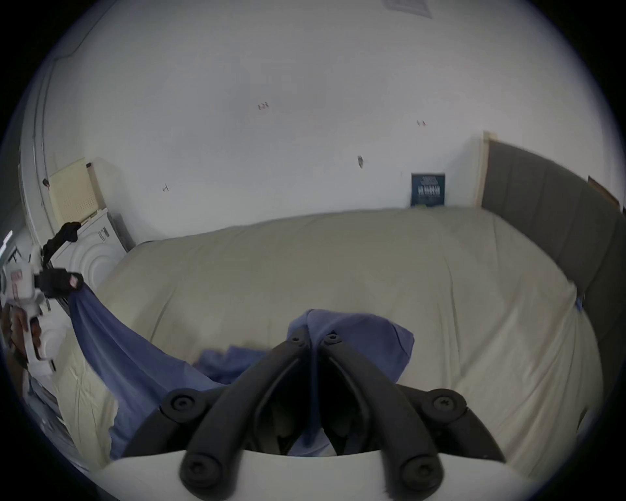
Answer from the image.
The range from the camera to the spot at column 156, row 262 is 25 in.
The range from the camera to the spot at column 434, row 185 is 27 in.
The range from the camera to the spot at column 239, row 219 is 33 in.
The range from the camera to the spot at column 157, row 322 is 14 in.
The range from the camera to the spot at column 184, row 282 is 19 in.
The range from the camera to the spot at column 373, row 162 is 26 in.
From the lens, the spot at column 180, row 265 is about 23 in away.
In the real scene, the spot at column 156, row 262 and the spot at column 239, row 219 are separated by 18 in, point to point.
